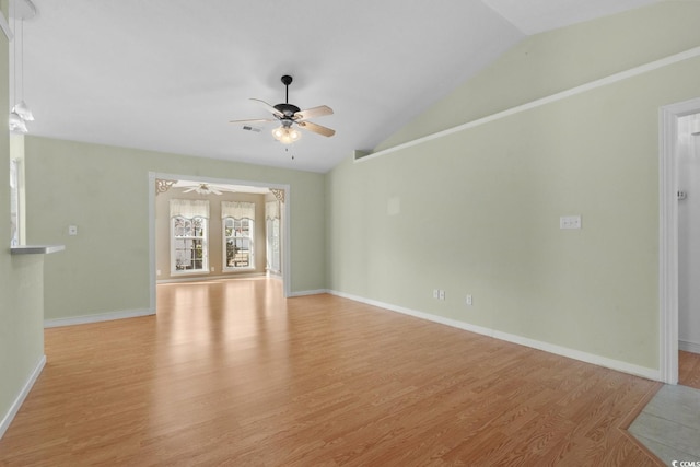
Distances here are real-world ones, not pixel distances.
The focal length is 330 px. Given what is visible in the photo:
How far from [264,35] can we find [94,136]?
10.6 feet

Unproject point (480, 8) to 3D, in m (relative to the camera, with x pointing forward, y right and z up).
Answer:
(3.26, 1.28, 2.21)

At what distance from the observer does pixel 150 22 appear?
9.49 feet

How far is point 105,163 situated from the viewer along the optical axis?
4973 millimetres

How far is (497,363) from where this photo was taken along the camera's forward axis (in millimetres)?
3131

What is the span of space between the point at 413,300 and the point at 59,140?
557 centimetres

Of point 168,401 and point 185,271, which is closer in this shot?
point 168,401

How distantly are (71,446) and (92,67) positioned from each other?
11.1 ft

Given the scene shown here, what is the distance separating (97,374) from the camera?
2.94m

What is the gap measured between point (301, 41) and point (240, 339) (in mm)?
3325

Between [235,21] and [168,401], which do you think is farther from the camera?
[235,21]

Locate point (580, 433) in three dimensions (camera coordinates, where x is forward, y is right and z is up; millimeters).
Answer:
(2023, 1405, -1221)

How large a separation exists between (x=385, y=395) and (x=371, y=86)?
361cm

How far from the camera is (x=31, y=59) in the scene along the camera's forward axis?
3.16m

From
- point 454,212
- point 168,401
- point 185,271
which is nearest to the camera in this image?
point 168,401

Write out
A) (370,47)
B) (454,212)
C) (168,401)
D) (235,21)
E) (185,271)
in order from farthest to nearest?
(185,271) → (454,212) → (370,47) → (235,21) → (168,401)

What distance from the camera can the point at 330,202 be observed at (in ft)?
22.8

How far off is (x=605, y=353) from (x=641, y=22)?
3.02 metres

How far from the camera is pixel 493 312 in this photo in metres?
3.97

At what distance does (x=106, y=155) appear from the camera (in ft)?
16.4

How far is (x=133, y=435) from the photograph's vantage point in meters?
2.01

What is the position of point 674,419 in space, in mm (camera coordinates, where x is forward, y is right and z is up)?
(2172, 2124, -1218)
